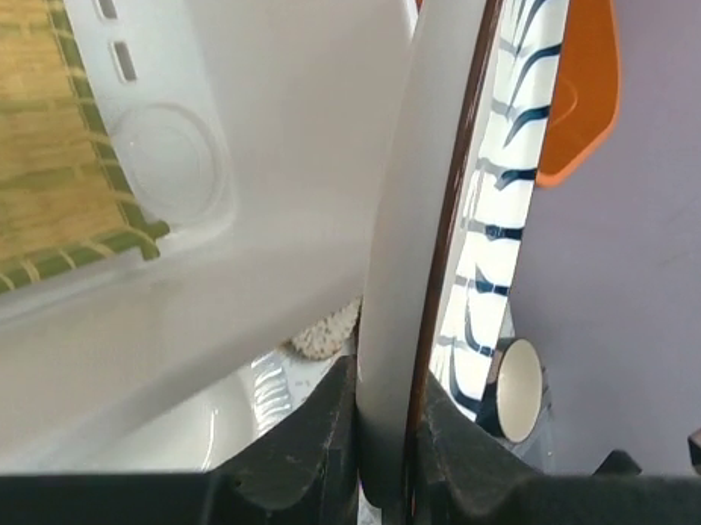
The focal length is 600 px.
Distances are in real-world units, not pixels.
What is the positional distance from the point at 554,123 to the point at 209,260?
1.275ft

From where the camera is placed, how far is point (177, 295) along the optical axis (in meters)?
0.28

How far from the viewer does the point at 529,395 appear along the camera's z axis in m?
0.64

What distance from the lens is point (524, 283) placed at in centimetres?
77.2

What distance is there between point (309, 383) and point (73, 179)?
238 millimetres

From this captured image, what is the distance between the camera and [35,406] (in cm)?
18.5

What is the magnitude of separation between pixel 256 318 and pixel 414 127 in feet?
0.48

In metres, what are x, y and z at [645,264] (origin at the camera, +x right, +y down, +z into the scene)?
(0.343, 0.001, 0.668)

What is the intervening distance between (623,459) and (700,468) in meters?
0.05

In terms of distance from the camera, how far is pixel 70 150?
30.8 centimetres

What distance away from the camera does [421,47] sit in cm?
9.0

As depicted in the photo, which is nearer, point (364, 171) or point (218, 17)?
point (364, 171)

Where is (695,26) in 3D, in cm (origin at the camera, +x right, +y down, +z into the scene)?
(33.5, -23.0, 56.5)

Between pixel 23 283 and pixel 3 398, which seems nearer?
pixel 3 398

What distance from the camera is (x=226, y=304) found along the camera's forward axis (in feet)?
0.82

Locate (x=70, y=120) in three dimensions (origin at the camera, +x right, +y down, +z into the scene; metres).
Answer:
(-0.140, -0.071, 0.311)

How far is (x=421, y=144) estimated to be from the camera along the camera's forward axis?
8.8 cm

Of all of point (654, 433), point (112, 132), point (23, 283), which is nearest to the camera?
point (23, 283)

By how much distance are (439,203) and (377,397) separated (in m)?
0.04

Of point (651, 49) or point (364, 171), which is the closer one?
point (364, 171)

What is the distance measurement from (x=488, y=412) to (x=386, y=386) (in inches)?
20.78

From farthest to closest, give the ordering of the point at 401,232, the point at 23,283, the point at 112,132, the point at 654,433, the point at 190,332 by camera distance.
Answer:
the point at 654,433
the point at 112,132
the point at 23,283
the point at 190,332
the point at 401,232

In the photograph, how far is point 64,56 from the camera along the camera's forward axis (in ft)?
1.02
